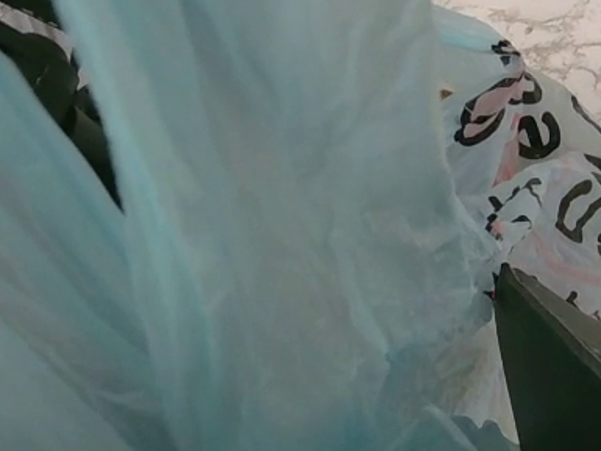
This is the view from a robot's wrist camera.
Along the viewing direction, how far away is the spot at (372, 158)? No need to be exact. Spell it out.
One hundred fifty-two millimetres.
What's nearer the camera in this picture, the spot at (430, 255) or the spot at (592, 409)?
The spot at (592, 409).
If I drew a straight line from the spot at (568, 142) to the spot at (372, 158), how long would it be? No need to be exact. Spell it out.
One hundred two millimetres.
